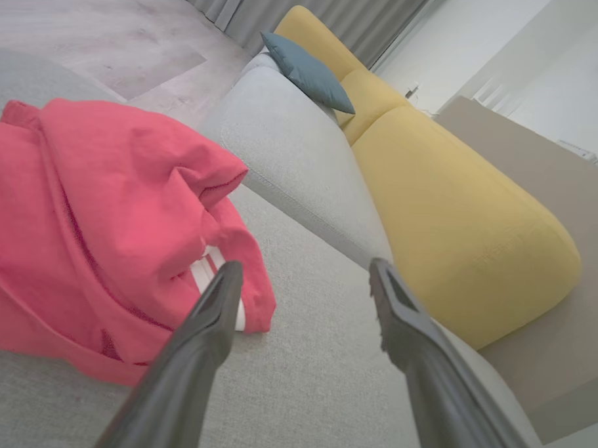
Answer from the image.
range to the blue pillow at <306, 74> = 160 centimetres
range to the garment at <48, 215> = 16 centimetres
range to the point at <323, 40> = 258 centimetres
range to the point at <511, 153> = 121 centimetres
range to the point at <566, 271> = 70 centimetres
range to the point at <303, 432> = 23 centimetres
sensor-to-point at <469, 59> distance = 186 centimetres
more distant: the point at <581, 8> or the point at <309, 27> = The point at <309, 27>
